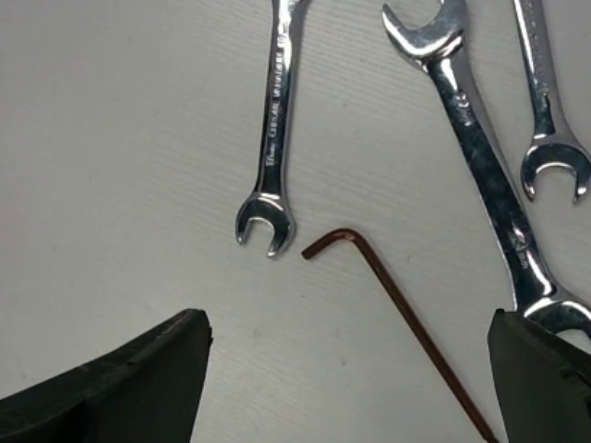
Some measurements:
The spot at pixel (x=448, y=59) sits 290 millimetres from the camera.
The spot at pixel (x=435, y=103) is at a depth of 295 millimetres.
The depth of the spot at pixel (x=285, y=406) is 322 millimetres.
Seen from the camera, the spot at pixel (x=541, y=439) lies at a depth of 101 millimetres.
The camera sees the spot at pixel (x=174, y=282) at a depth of 345 millimetres.
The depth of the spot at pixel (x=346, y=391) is 310 millimetres.
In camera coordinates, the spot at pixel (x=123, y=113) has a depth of 357 millimetres.
